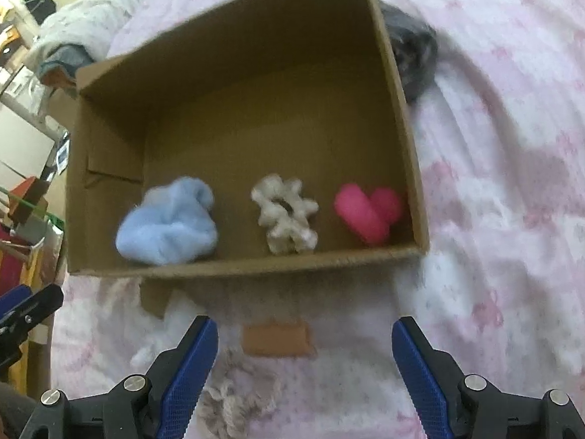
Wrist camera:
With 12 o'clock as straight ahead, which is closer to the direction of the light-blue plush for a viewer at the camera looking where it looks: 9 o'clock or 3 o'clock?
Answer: 9 o'clock
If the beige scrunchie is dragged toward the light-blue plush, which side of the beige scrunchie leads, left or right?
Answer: left
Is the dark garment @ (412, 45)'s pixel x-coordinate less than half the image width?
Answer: no
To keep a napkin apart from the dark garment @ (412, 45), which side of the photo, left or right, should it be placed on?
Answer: left
